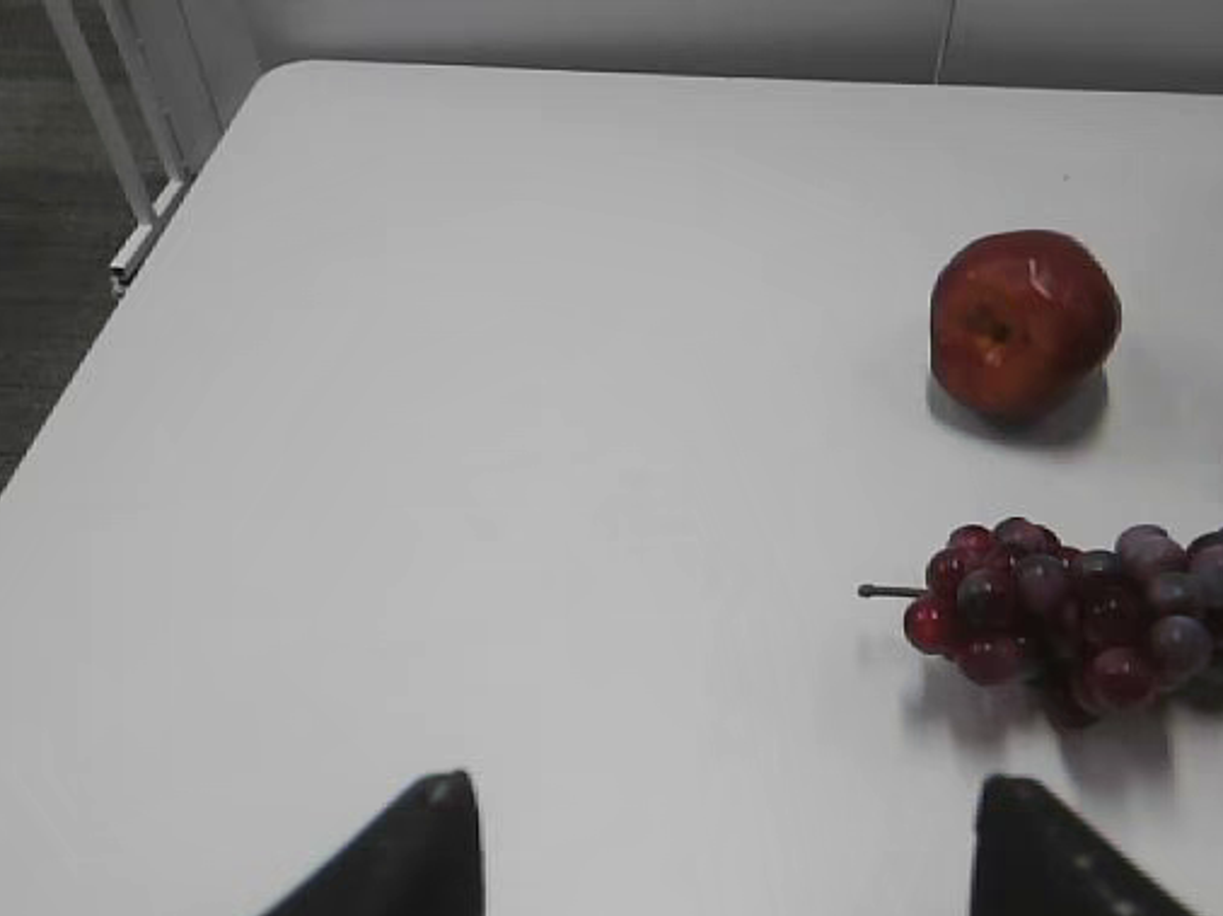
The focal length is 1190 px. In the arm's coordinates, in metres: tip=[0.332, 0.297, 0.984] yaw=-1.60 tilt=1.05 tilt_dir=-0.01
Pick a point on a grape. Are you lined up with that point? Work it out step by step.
Grape: at (1180, 627)
Where the gripper would land if lowered vertically: below the picture
Offset right in the picture ~ 0.138 m
Offset up in the picture ~ 0.161 m
Picture right, in the arm's axes = (cos(yaw), sin(yaw)) = (cos(-1.60), sin(-1.60)) = (-0.029, -1.000)
Picture up, in the arm's axes = (-sin(yaw), cos(yaw)) = (1.000, -0.029)
Move = offset right * picture right + offset up * picture up = 0.138 * (-0.029, -1.000) + 0.161 * (1.000, -0.029) = (0.157, -0.143) m
Target = tip + move = (0.332, 0.297) + (0.157, -0.143) = (0.489, 0.154) m
Length of the move = sqrt(0.157**2 + (-0.143)**2) = 0.212 m
Lined up (within 0.02 m)? 0.212 >= 0.02, so no
